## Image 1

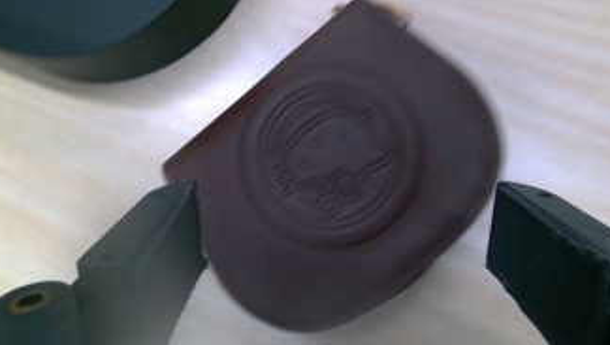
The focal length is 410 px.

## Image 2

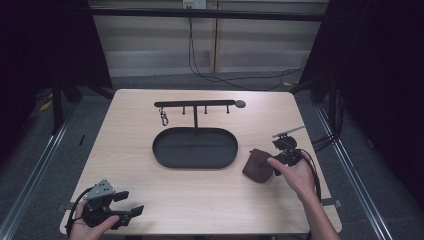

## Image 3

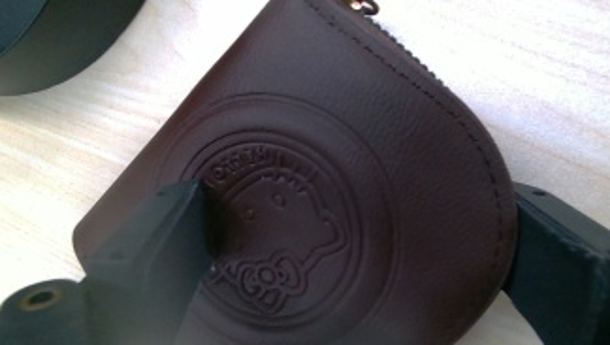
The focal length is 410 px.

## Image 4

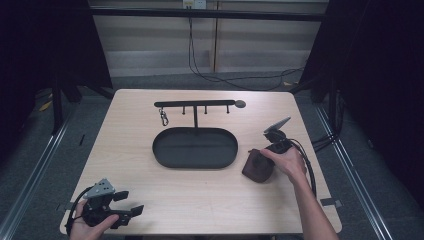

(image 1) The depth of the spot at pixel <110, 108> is 18.7 cm.
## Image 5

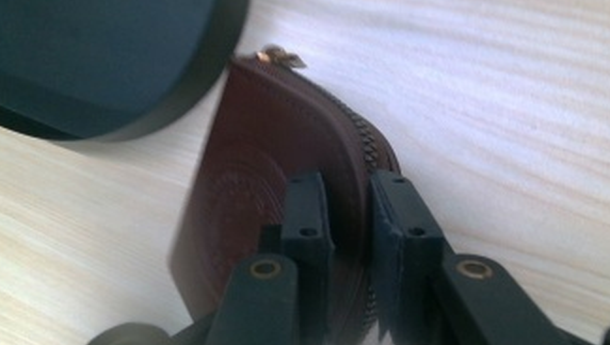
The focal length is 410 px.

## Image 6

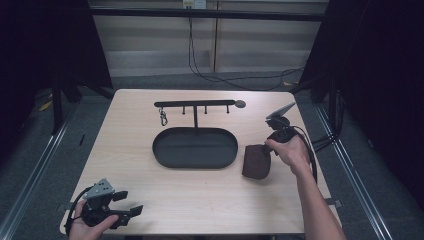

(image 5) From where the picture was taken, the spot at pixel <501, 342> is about 5.4 cm away.
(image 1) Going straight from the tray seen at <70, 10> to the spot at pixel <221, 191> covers 13.1 cm.
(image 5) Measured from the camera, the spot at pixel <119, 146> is 20.3 cm away.
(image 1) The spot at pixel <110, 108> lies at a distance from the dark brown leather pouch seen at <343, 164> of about 11.7 cm.
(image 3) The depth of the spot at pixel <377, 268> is 9.1 cm.
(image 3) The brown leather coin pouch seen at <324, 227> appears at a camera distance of 9.2 cm.
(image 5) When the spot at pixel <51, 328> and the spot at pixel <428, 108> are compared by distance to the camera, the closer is the spot at pixel <428, 108>.
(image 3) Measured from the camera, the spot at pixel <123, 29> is 13.2 cm away.
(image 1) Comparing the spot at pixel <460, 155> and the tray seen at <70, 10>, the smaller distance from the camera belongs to the spot at pixel <460, 155>.
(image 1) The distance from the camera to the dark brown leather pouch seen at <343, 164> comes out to 13.6 cm.
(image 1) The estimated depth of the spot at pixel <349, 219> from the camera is 13.4 cm.
